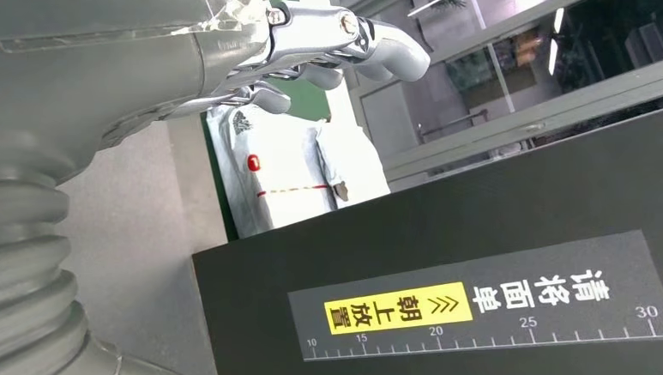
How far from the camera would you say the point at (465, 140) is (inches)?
90.3 inches.
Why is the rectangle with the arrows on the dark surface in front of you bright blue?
The rectangle with the arrows is yellow, not blue.
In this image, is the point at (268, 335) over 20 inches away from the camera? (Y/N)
N.
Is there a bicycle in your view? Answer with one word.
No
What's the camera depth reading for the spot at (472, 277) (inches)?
7.6 inches.
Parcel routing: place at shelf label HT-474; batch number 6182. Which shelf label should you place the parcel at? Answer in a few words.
Shelf label HT-474
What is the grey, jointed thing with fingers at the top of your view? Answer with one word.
Hand
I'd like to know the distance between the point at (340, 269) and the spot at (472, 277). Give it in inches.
3.0 inches.
